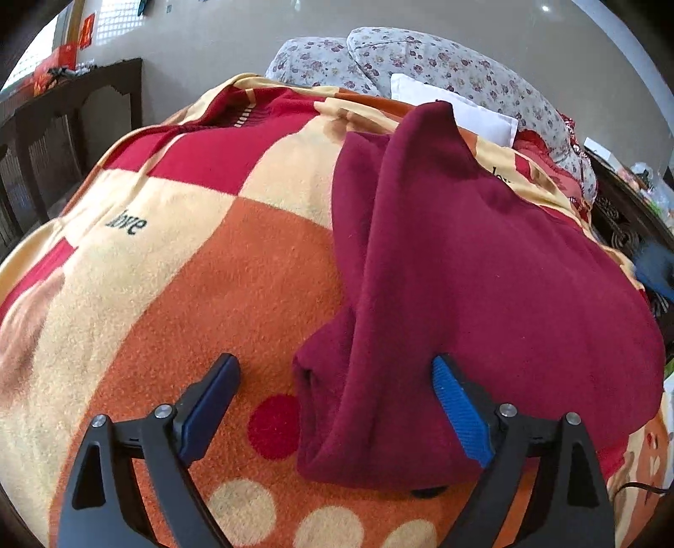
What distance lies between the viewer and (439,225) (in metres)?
0.134

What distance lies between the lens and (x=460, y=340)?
11.3 centimetres

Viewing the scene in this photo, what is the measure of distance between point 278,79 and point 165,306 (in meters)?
0.810

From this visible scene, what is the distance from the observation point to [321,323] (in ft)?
0.449

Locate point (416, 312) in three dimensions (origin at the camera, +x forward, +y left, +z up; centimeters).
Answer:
(11.0, -3.6, -1.3)

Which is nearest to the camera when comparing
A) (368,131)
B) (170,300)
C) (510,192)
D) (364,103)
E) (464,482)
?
(464,482)

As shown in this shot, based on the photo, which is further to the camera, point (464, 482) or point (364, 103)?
point (364, 103)

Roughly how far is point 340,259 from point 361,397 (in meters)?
0.073

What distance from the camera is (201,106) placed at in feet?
0.920

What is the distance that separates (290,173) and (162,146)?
0.543 ft

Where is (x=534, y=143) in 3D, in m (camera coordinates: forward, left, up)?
(0.584, -0.676, 0.476)

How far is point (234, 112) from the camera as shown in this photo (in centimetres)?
30.5

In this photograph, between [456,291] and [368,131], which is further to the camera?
[368,131]

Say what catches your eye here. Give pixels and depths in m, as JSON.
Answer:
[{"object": "maroon garment", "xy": [485, 269], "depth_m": 0.126}, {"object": "checked blanket", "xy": [177, 269], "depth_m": 0.130}]

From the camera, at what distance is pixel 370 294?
0.103 metres

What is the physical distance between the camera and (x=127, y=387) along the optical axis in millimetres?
87

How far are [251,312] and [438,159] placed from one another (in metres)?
0.158

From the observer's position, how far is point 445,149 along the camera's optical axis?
0.535ft
